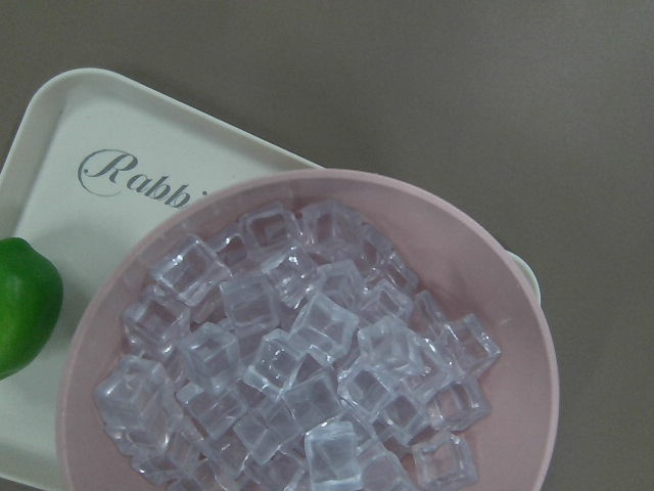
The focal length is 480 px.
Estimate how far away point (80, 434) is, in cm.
18.3
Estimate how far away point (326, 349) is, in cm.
22.0
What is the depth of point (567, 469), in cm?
31.8
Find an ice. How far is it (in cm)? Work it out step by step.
Location: (446, 467)
Endpoints: (416, 469), (471, 454)
Size in pixels = √((471 - 416)² + (469 - 454)²) = 57 px
Real size ≈ 2.9 cm
Depth = focal length · real size / size in pixels = 480 · 2.9 / 57 = 24.4 cm
